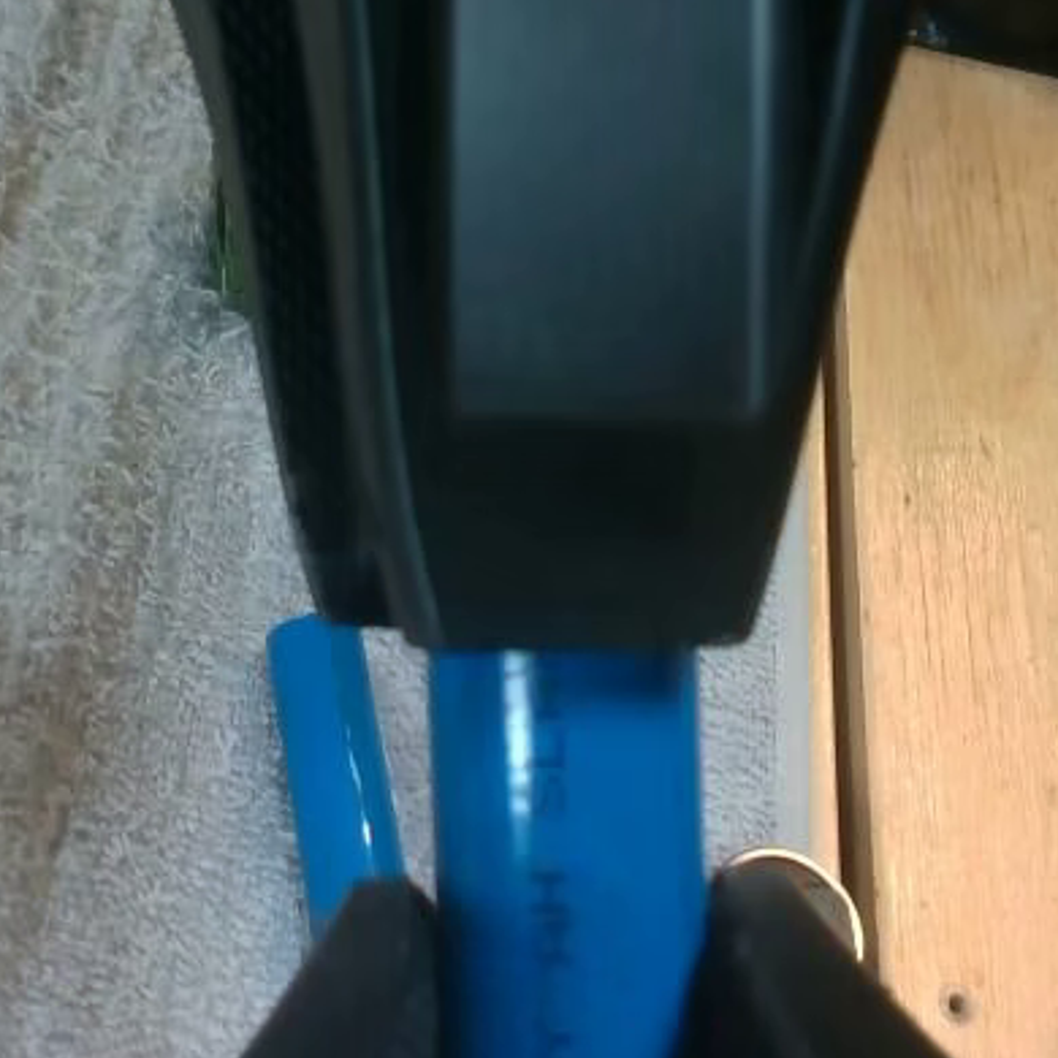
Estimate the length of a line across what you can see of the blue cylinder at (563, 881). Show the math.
True size ≈ 1.5 cm
Endpoints: (440, 887), (703, 876)
Apparent size = √((703 − 440)² + (887 − 876)²) = 263 px
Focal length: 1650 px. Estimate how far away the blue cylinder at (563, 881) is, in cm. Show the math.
Depth = focal length × true size / apparent size = 1650 × 1.5 / 263 = 9.4 cm
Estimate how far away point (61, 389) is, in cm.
33.4
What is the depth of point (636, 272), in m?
0.08
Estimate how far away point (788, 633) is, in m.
0.35
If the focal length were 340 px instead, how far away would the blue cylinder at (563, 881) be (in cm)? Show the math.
Depth = focal length × true size / apparent size = 340 × 1.5 / 263 = 1.9 cm
